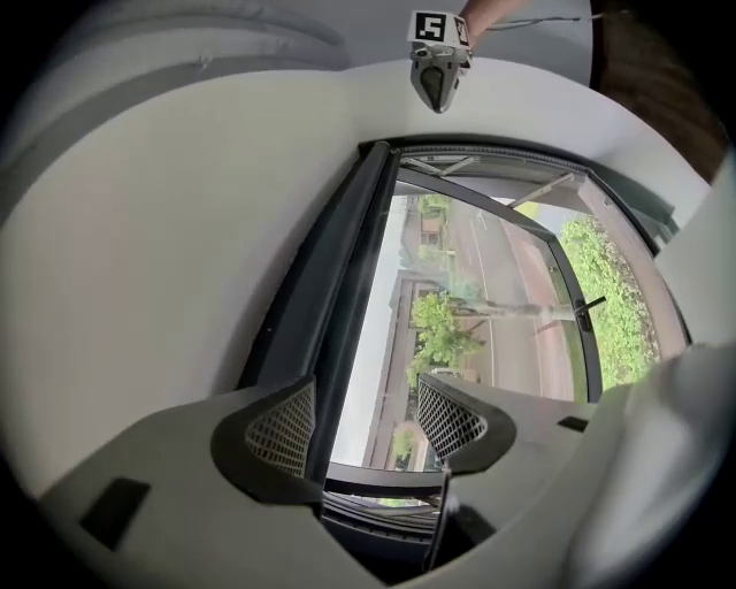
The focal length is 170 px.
Input: In this picture, how far from the camera is point (451, 139) (cm)?
Output: around 41.6 cm
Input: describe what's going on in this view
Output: A wide fisheye view from a gripper faces a dark-framed window set in a pale wall, and the scene looks turned on its side. Outside there's a road, trees and a green hedge in daylight. A hand or arm at the top is next to another device with a black-and-white marker on it.
Input: From where this photo was taken, how far away is the rail at (344, 288) (cm)?
Output: around 22.1 cm
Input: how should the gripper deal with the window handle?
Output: Grip it gently, then turn or pull slowly.
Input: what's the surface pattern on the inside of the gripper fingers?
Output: They have a grid-like lattice of small raised or recessed cells.
